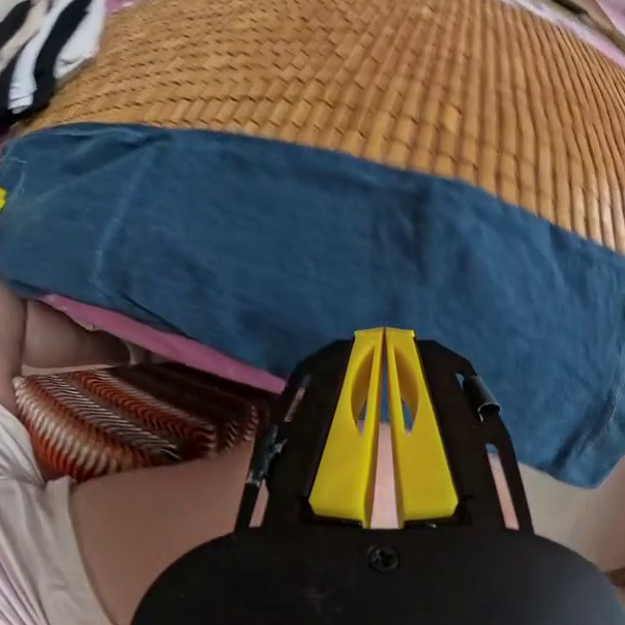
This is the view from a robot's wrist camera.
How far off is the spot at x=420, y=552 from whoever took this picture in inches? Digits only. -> 1.5
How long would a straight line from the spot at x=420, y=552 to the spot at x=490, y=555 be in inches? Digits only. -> 0.5
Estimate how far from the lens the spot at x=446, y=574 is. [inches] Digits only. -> 1.3
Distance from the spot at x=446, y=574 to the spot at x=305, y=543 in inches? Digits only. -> 1.1
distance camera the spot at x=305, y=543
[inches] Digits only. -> 1.8
